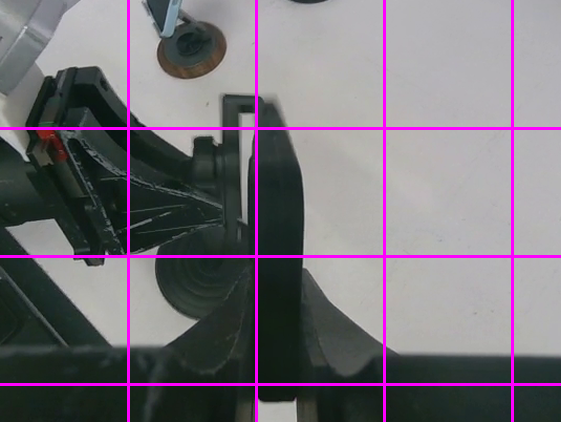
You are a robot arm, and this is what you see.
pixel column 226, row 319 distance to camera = 9.4 cm
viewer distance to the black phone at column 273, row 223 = 9.8 cm
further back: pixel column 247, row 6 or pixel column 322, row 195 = Pixel column 247, row 6
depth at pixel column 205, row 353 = 7.3 cm
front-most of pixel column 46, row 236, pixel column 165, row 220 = Pixel column 165, row 220
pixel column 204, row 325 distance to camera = 9.2 cm
